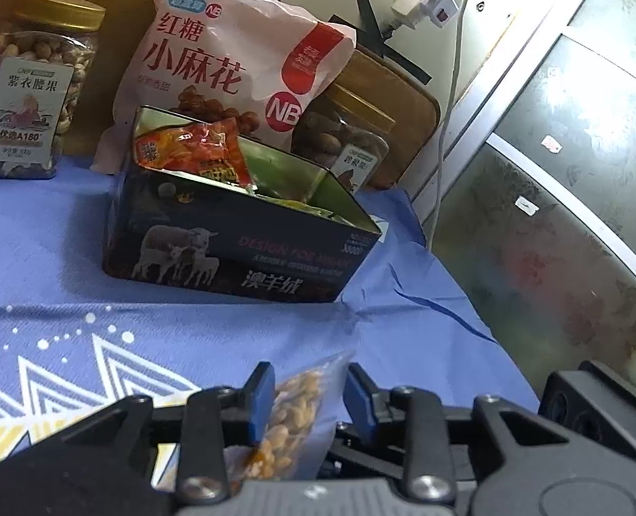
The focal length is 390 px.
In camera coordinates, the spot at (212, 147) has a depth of 31.4 cm.
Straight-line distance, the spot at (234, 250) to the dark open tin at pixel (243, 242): 0.9 cm.
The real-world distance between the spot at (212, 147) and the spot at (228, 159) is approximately 1.8 cm.
